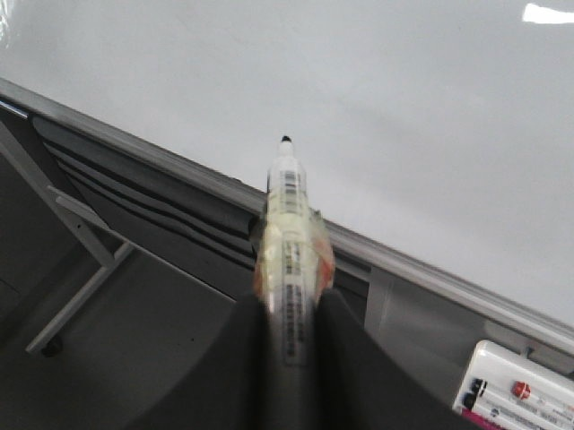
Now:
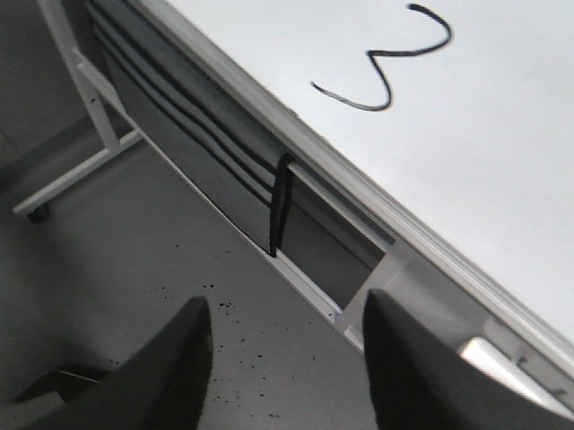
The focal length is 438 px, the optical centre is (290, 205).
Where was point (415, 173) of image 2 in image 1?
[355, 200]
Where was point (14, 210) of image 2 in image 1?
[28, 349]
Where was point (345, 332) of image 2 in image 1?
hidden
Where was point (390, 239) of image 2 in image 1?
[368, 269]
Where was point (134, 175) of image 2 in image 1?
[135, 284]
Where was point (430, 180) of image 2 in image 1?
[369, 203]
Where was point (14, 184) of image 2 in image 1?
[24, 327]
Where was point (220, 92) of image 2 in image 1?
[179, 183]
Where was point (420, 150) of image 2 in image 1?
[351, 180]
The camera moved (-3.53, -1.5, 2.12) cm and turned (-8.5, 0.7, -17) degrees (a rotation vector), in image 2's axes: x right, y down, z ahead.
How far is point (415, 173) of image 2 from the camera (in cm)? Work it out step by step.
Same point in image 1: (355, 200)
Lens distortion: small
With the camera's turn undone = (355, 200) rotated by (8.5, -0.7, 17) degrees = (358, 154)
Parallax in x = 358 − 415 = -57 px
Pixels from centre = 358 − 290 = 68 px
Depth = (focal length × move right − pixels from centre × move ahead) ÷ parallax = (438 × (-3.53) − 68 × 2.12) ÷ (-57) = (-1546.14 − 144.16) ÷ (-57) = -1690.3 ÷ (-57) = 29.7 cm
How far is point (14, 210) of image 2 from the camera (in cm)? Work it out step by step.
Same point in image 1: (28, 349)
Lens distortion: small
With the camera's turn undone = (28, 349) rotated by (8.5, -0.7, 17) degrees = (6, 201)
Parallax in y = 201 − 210 = -9 px, too small to triangulate
Estimated depth ≈ 112.6 cm
